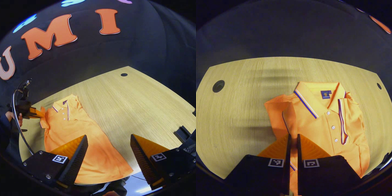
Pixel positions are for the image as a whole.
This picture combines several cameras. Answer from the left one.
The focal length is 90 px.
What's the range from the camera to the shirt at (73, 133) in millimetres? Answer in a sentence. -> In camera coordinates, the shirt at (73, 133) has a depth of 336 mm.
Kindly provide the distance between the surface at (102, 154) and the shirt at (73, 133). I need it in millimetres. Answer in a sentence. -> The surface at (102, 154) and the shirt at (73, 133) sit about 161 mm from each other.
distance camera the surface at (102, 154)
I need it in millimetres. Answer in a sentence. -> The camera sees the surface at (102, 154) at a depth of 243 mm.
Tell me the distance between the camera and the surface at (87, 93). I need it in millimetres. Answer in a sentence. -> Looking through the camera, the surface at (87, 93) is about 551 mm away.
